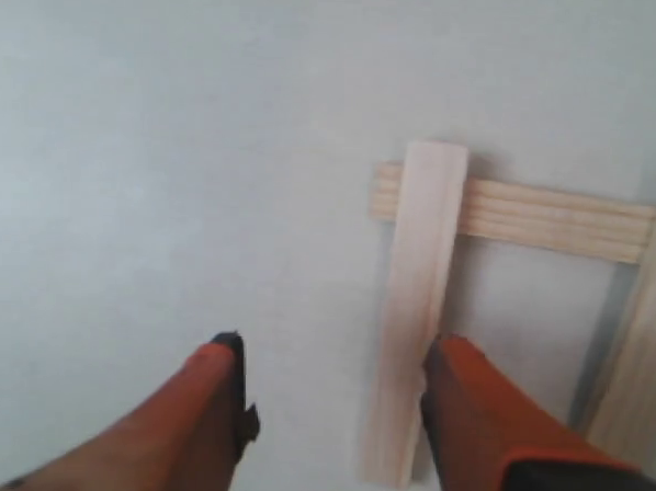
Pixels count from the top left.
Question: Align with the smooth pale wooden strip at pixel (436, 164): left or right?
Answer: right

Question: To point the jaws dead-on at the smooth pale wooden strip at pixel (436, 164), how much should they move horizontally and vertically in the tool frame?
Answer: right: 1.1 inches / up: 1.4 inches

